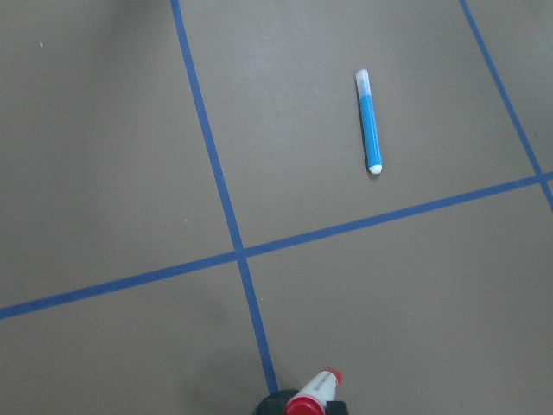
Along the viewing direction, how far away is the spot at (486, 373)? In cm, please. -> 43.1
The spot at (56, 226) — depth? In cm, please. -> 41.8
I want to know how far the spot at (98, 51) is from the spot at (193, 251). In cm, please. -> 27.3
What depth does the camera see the spot at (33, 290) at? In cm, please. -> 39.7
How far into the scene is the spot at (193, 251), counting from the camera? In cm, please. -> 42.8
How far away from the viewer does the spot at (458, 379) sit? In cm, please. -> 42.5
